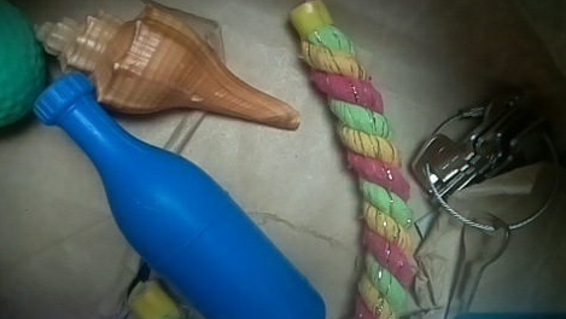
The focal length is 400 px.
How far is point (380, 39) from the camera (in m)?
0.139
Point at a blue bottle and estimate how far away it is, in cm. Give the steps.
Pixel: (174, 214)
Endpoints: (139, 256), (214, 181)
Size in the image = sqrt((214 - 139)^2 + (256 - 181)^2) = 106 px
True size ≈ 3.2 cm
Depth = focal length * true size / size in the image = 400 * 3.2 / 106 = 12.1 cm
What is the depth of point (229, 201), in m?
0.123
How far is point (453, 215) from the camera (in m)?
0.155
